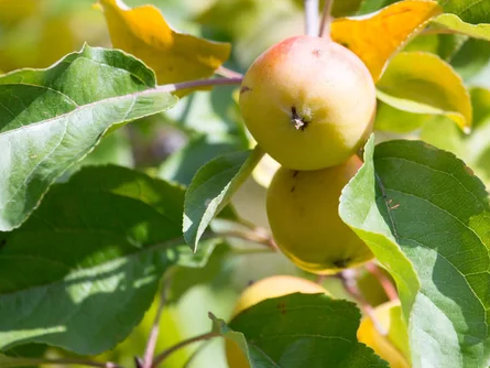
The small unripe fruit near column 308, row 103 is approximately 31 mm in width.
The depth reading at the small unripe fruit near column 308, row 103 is 292 mm.
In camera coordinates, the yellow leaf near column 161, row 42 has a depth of 327 mm.
